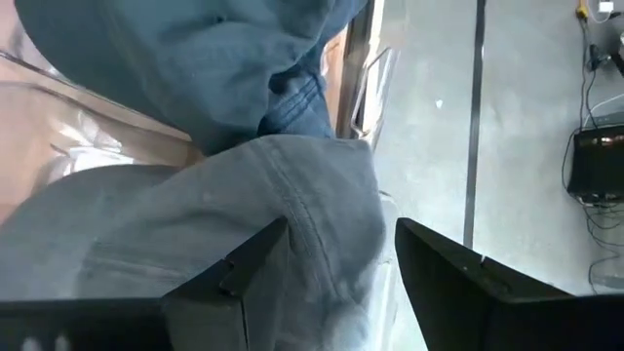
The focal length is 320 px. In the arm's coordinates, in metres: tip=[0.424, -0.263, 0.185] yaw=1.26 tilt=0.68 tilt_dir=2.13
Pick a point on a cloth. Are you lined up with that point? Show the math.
Cloth: at (209, 63)
Where the gripper would land if it went straight down: (229, 222)
Offset right in the image ≈ -0.042 m
Offset up in the image ≈ 0.076 m
Image right, in the arm's axes = (cos(yaw), sin(yaw)) = (cos(1.26), sin(1.26)) = (0.306, 0.952)
Image up, in the arm's axes = (-sin(yaw), cos(yaw)) = (-0.952, 0.306)
Move = offset right × image right + offset up × image up = -0.042 × (0.306, 0.952) + 0.076 × (-0.952, 0.306) = (-0.085, -0.017) m
Target = tip + move = (0.424, -0.263) + (-0.085, -0.017) = (0.339, -0.280) m
Distance to move = √((-0.085)² + (-0.017)²) = 0.087 m
Lined up (within 0.02 m)? 0.087 ≥ 0.02, so no
